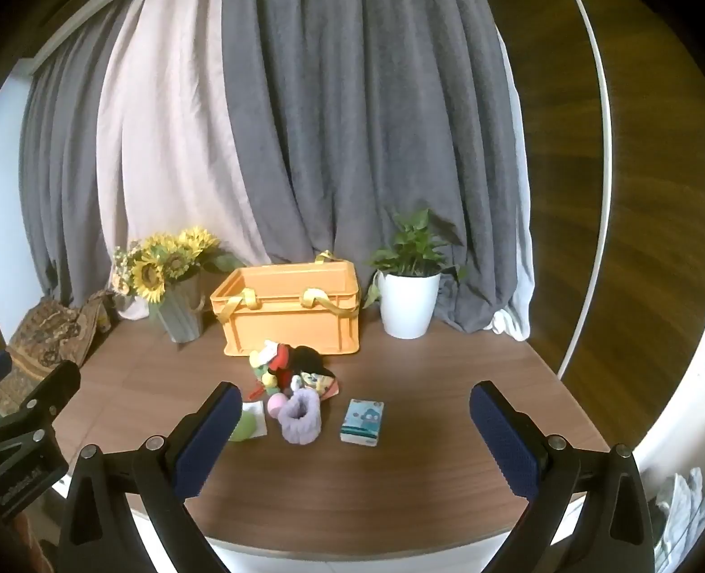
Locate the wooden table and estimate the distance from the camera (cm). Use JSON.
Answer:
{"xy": [419, 495], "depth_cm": 26.6}

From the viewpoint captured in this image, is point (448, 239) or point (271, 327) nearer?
point (271, 327)

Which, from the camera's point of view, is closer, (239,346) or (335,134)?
(239,346)

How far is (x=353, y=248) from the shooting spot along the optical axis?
2.144ft

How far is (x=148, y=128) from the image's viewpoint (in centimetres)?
48.3

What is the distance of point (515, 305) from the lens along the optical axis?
577 millimetres

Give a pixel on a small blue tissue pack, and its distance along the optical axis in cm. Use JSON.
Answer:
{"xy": [363, 421], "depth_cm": 35.9}

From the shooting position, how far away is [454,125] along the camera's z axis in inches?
19.28

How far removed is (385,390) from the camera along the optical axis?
0.46m

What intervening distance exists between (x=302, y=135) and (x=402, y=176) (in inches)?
9.69

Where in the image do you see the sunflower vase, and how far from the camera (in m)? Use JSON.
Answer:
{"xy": [182, 314], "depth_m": 0.553}

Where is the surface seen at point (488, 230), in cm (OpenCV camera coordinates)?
(27.5, -11.6, 50.7)

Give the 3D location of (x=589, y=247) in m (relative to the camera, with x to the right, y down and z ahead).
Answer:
(0.418, -0.075, 0.354)

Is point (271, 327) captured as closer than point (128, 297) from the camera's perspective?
Yes

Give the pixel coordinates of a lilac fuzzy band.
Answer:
[302,417]

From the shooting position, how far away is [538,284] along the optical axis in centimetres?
52.2

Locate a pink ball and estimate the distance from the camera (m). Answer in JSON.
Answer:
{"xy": [275, 404], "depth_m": 0.384}

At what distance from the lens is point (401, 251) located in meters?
0.54

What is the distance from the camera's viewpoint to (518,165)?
0.49 m

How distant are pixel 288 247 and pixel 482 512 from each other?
67.1cm

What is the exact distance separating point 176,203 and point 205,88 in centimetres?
31.5

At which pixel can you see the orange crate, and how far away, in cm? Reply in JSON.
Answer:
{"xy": [289, 314], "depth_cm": 50.9}

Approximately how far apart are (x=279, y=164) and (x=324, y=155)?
109 mm
